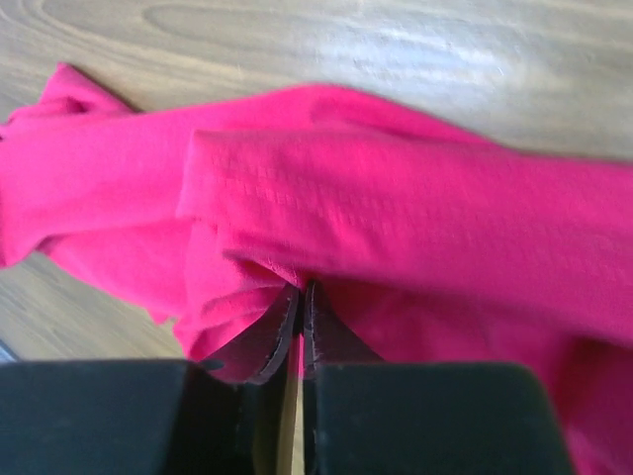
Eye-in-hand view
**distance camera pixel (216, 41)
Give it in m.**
0.167

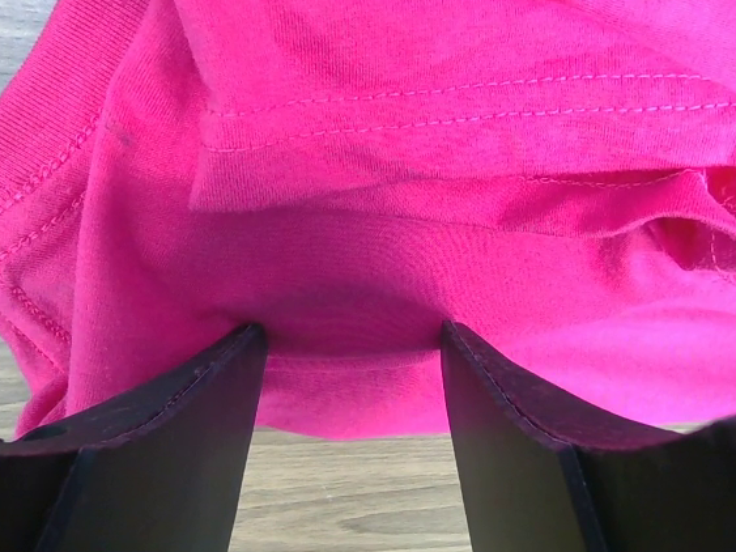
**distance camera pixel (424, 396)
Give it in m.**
0.170

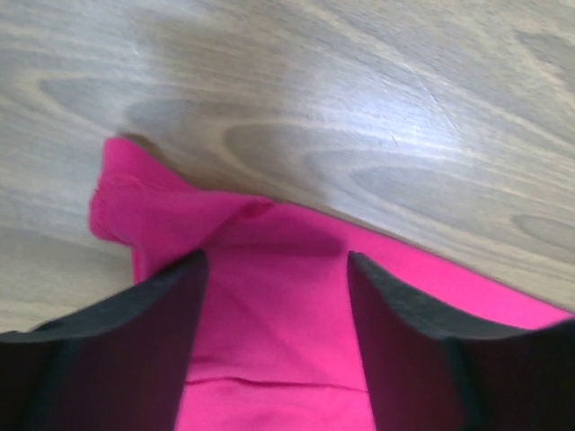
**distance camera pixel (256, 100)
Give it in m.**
0.133

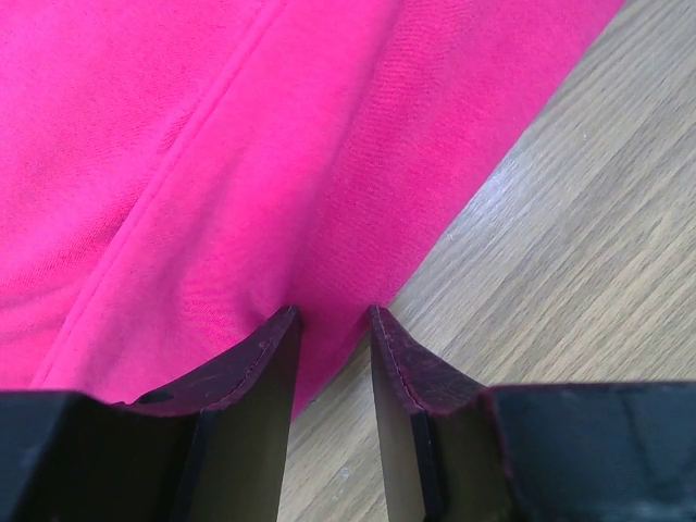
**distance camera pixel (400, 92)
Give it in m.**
0.132

